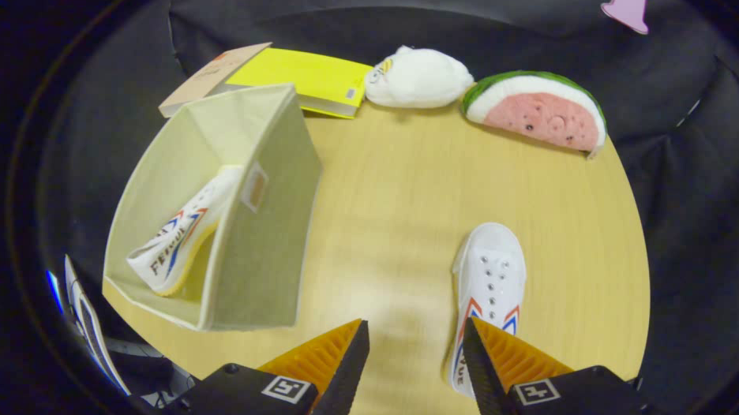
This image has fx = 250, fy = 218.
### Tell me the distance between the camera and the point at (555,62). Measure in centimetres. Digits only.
43.6

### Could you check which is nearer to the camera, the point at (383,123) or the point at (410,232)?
point at (410,232)

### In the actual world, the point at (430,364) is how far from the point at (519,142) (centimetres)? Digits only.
45.5

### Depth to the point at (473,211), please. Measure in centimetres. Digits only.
34.3

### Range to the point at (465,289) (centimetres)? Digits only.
24.9

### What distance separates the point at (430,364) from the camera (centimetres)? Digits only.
23.5

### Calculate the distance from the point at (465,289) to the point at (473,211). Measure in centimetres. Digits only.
14.3

